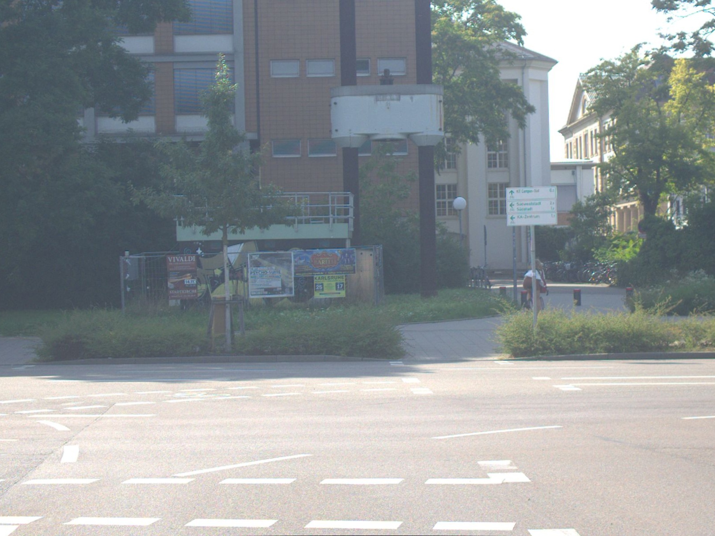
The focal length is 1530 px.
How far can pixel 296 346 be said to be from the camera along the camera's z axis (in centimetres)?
3109

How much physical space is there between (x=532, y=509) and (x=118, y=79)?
41344 millimetres

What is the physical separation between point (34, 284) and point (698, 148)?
28934mm

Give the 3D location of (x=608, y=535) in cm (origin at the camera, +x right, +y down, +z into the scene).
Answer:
(138, 146, 843)

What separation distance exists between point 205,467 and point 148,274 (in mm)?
32586

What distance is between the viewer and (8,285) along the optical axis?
2122 inches

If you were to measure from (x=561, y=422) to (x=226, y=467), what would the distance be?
15.3 ft

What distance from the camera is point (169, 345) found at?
31796 millimetres

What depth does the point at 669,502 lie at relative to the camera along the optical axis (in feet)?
30.7

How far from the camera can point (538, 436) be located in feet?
45.0

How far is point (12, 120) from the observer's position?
143ft

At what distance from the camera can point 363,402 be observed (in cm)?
1908

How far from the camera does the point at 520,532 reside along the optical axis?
846cm

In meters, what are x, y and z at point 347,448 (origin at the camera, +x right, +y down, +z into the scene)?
(-0.08, 1.51, 12.87)

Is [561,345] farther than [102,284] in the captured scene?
No

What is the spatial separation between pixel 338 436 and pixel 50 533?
5590 mm

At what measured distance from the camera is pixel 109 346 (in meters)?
32.0

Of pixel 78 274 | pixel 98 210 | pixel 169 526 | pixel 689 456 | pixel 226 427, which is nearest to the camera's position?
pixel 169 526

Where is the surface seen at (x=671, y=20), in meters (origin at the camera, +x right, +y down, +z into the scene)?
(12.77, -10.00, 62.25)

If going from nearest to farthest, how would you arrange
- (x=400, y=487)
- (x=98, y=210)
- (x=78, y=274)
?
(x=400, y=487), (x=98, y=210), (x=78, y=274)

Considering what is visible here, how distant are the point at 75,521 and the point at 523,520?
2.64 m

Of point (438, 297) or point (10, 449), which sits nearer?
point (10, 449)

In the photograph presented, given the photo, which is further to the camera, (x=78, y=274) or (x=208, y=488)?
(x=78, y=274)
